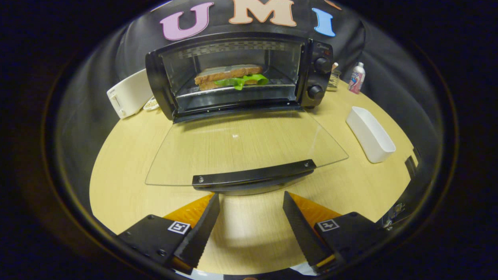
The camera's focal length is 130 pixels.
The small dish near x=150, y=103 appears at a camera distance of 319 mm.
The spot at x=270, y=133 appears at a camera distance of 227 mm.
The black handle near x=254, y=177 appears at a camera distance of 132 mm.
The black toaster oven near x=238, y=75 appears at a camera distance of 199 mm.
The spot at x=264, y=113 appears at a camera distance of 265 mm.
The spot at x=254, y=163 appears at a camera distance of 184 mm.
